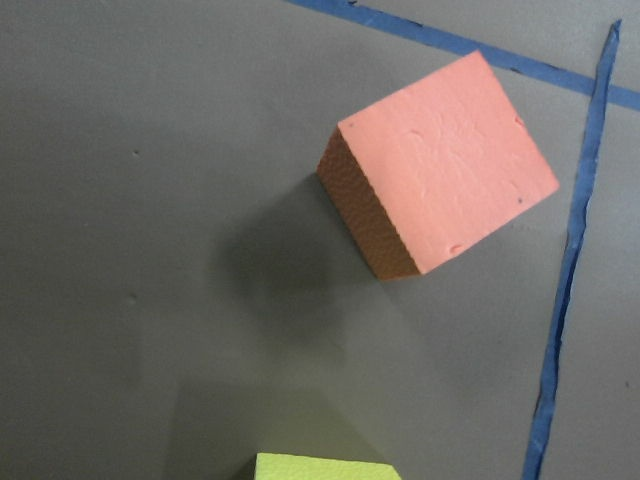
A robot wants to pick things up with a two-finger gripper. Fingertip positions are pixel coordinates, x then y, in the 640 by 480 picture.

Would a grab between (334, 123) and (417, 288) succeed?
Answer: Yes

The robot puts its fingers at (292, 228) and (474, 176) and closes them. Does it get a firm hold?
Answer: No

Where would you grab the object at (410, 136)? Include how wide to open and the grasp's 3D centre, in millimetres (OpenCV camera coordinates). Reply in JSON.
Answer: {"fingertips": [[372, 100], [475, 253]], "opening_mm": 76, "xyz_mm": [42, -27, 191]}

